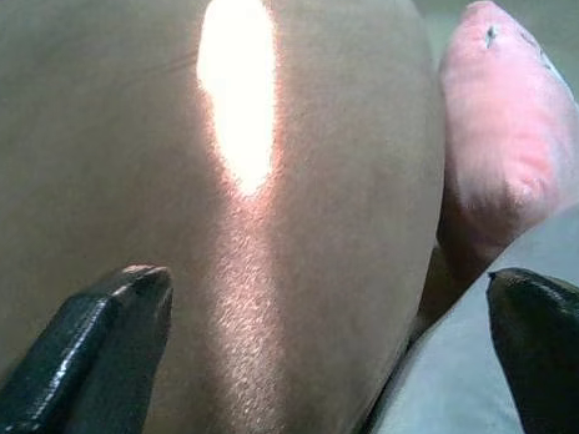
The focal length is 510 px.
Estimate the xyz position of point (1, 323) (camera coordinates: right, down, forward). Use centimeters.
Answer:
(-15.7, 5.8, 27.5)

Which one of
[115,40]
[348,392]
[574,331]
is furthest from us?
[115,40]

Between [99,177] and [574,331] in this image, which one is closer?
[574,331]

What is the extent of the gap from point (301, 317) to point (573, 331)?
192 mm

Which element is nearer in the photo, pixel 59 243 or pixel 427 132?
pixel 59 243

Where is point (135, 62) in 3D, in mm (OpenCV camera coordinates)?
(-114, -114, 383)

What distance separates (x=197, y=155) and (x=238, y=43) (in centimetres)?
11.3

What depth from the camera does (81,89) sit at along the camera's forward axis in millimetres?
377

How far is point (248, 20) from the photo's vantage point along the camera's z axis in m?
0.40

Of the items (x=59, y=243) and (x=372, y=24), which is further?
(x=372, y=24)

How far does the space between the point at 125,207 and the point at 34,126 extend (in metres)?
0.12

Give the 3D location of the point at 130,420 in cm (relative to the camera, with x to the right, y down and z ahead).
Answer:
(-2.6, 3.3, 8.1)

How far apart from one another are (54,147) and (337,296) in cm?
21.6

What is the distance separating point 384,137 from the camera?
0.34 metres

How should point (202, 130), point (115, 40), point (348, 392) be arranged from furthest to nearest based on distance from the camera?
point (115, 40) > point (202, 130) > point (348, 392)

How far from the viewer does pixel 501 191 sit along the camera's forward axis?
1.177 ft

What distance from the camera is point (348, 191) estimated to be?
0.31m

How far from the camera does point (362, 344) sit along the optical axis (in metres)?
0.27

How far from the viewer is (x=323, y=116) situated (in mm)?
337

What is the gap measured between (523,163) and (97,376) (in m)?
0.36

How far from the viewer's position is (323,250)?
28.3 centimetres

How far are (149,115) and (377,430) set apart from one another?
24.0 centimetres

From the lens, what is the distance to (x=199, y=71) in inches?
14.23
